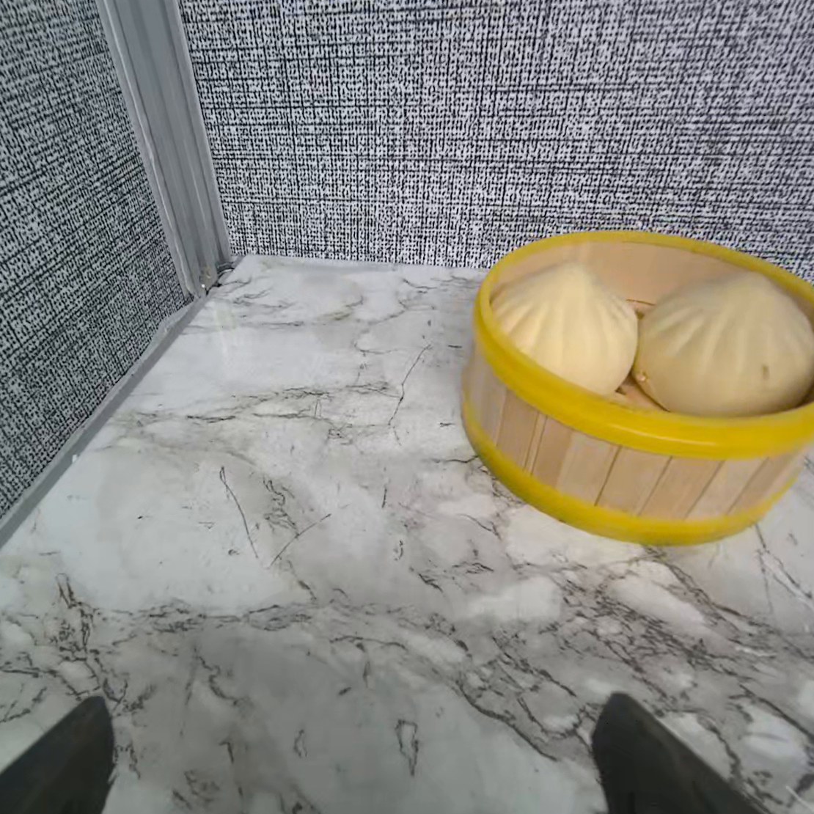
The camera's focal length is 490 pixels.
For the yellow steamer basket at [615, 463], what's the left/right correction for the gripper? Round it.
Probably 0.11 m right.
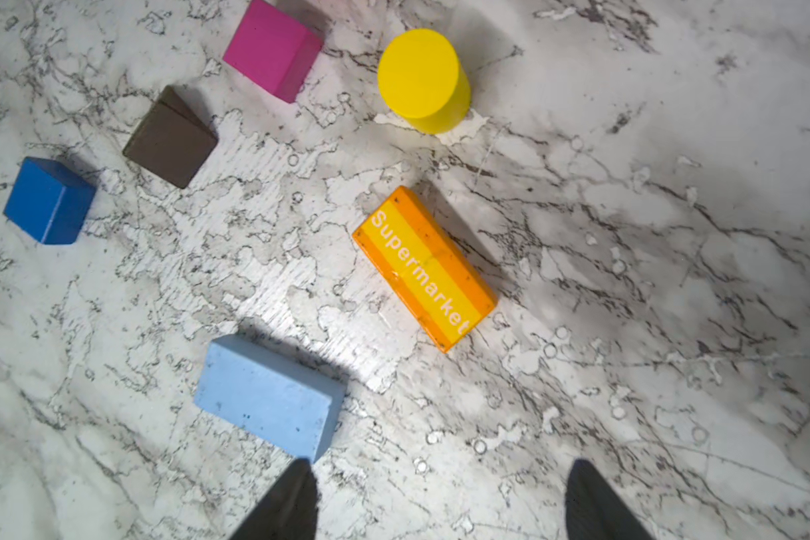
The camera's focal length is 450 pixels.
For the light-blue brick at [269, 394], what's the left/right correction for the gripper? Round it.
Probably 0.07 m left.
